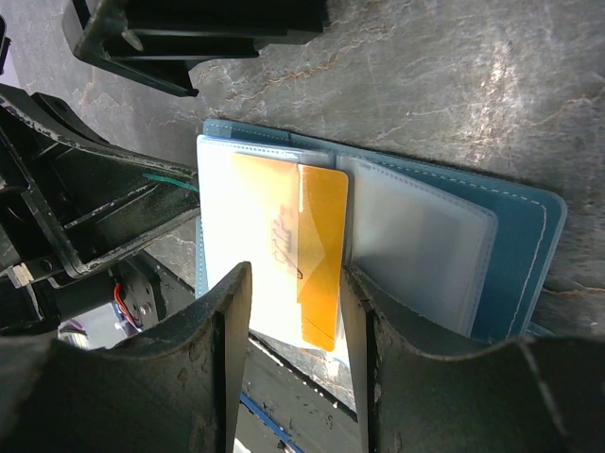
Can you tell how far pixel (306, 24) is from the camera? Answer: 4.6 in.
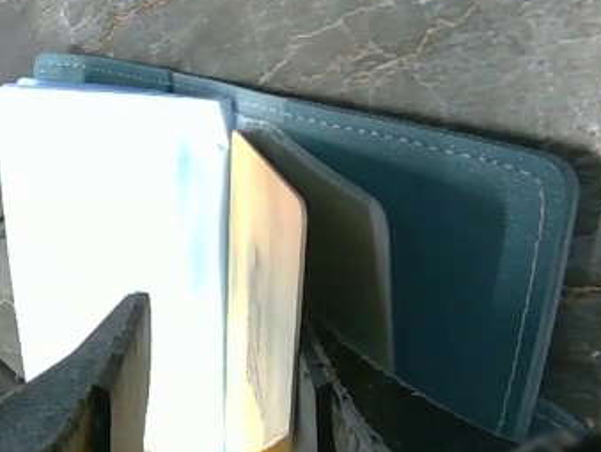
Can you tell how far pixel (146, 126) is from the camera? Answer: 6.5 in.
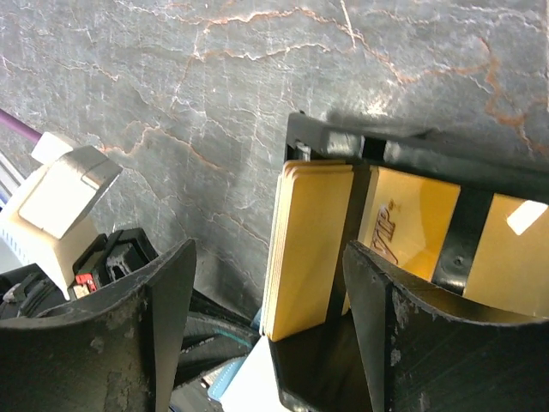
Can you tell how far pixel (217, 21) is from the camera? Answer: 8.3 in.
